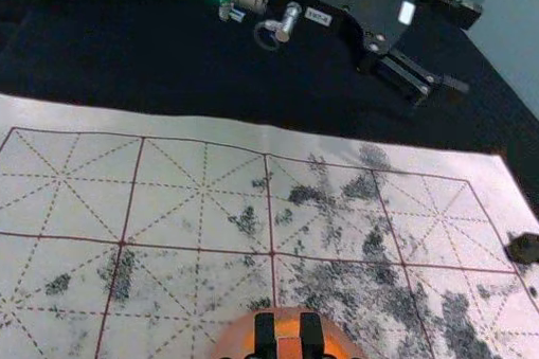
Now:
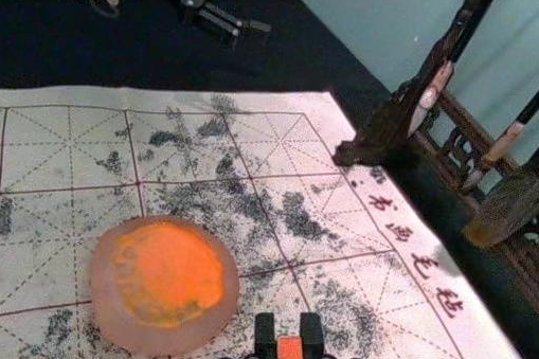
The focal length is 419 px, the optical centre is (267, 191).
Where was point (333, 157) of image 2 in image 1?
[505, 248]
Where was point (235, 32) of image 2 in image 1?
[424, 89]
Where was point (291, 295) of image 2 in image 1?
out of view
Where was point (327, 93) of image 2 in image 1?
[497, 157]
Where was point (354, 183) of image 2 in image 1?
[533, 291]
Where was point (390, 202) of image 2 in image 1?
out of view
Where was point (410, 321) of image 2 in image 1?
out of view
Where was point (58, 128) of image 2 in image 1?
[193, 169]
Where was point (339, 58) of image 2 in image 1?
[510, 111]
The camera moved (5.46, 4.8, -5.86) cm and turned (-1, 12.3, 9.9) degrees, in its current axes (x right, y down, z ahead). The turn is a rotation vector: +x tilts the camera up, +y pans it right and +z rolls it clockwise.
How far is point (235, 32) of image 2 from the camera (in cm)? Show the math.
Same point in image 1: (424, 89)
Lens distortion: small
Without the rotation = (424, 89) rotated by (1, -12.3, -9.9) degrees = (309, 70)
Parallax in x = 309 − 235 = 74 px
Pixels from centre = 309 − 267 = 42 px
Depth = (focal length × move right − pixels from centre × move ahead) / parallax = (419 × 5.46 − 42 × (-5.86)) / 74 = (2287.74 − (-246.12)) / 74 = 2533.86 / 74 = 34.2 cm
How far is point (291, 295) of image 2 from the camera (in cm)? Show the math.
Same point in image 1: out of view, so can't triangulate
Estimated depth ≈ 29.8 cm
